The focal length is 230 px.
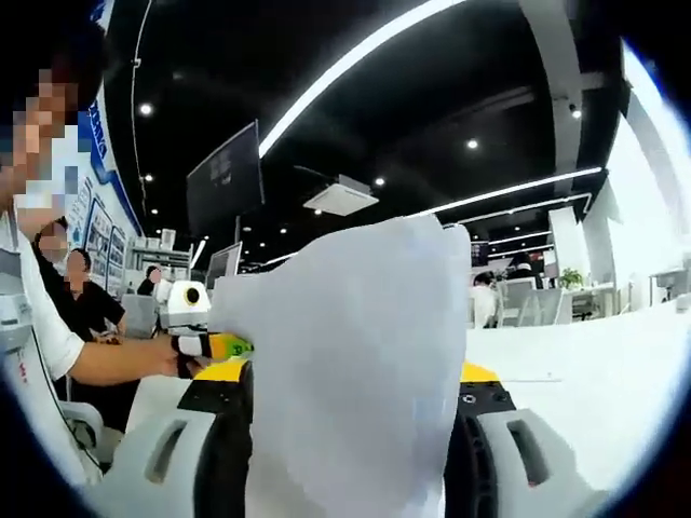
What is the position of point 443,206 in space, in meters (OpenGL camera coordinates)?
(1.921, 1.105, -4.117)

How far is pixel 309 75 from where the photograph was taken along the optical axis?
64.53 inches

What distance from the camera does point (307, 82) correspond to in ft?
5.685

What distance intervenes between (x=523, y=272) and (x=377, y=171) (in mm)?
2584

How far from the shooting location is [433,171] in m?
3.294

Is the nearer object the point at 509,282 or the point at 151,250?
the point at 509,282

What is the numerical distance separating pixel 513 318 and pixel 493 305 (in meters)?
0.336

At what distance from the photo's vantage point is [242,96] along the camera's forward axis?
177.9cm

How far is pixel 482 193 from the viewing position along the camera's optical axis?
3.613 m

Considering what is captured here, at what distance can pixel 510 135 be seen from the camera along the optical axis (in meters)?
2.159

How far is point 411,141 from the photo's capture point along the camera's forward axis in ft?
8.780

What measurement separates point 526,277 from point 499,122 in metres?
1.965

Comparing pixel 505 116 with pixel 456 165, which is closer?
pixel 505 116

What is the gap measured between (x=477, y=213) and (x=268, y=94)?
501.8cm

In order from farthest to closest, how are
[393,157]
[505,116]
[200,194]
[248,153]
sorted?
[393,157]
[505,116]
[200,194]
[248,153]

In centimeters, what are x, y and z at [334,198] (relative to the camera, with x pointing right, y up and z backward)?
(-19.4, 103.5, -354.4)

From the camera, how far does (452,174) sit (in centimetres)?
332.2

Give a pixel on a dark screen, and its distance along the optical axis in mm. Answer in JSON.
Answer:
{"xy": [225, 178], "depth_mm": 797}
